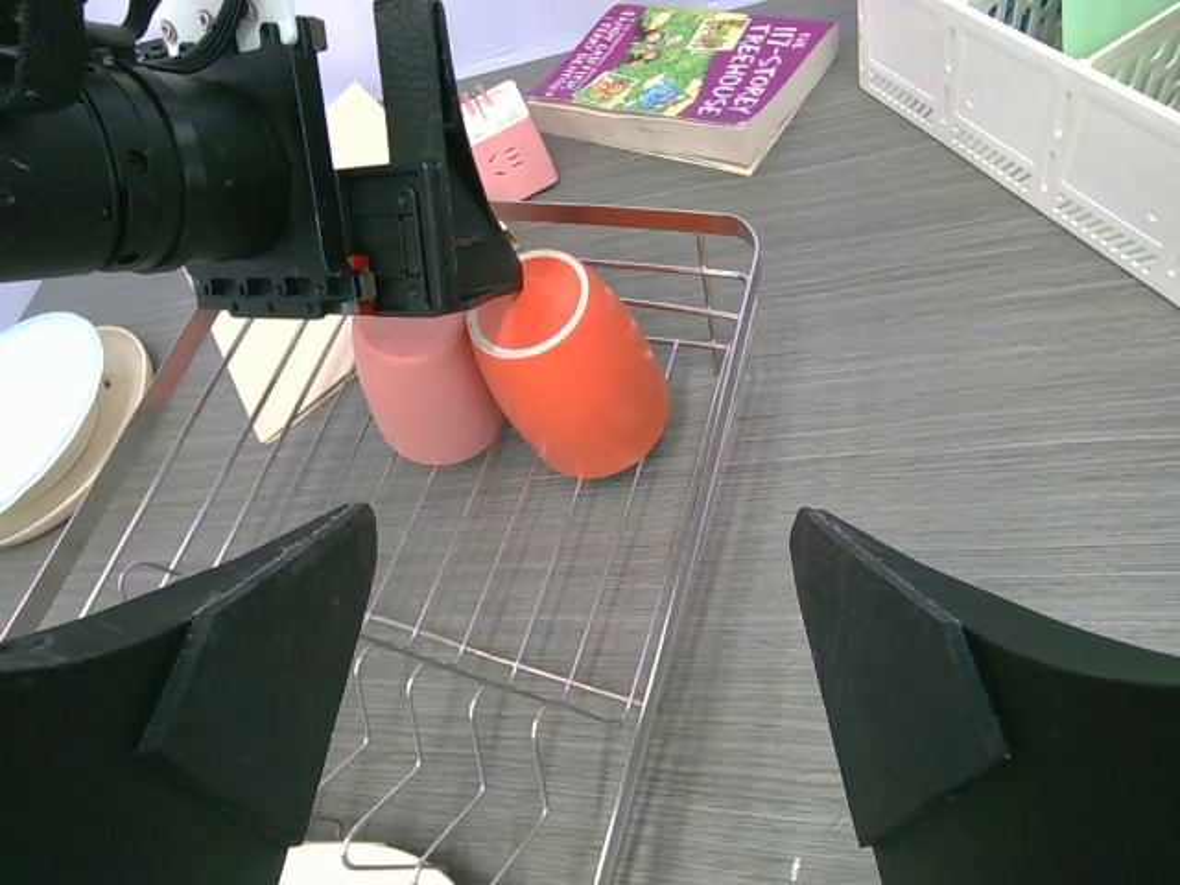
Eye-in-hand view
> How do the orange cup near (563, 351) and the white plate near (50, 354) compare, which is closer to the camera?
The orange cup, I think.
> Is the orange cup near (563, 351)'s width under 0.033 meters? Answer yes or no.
No.
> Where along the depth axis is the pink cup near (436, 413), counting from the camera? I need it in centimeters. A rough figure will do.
Estimated at 36 centimeters.
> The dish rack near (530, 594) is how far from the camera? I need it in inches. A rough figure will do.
Around 15 inches.
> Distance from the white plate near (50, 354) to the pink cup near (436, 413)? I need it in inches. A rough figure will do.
Close to 17 inches.
